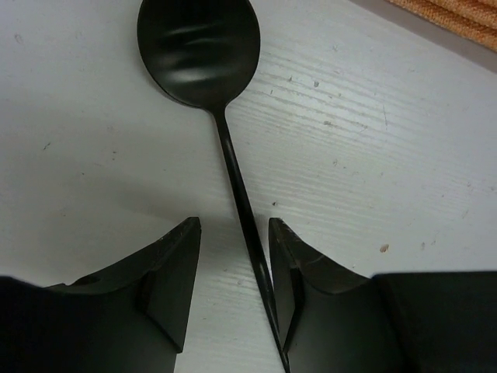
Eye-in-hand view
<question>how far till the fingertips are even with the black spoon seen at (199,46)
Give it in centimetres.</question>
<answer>4.7 cm.</answer>
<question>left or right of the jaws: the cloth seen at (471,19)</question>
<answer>Right.</answer>
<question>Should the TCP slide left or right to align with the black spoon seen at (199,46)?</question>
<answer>Left.</answer>
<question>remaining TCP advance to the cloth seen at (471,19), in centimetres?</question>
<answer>6.4 cm.</answer>
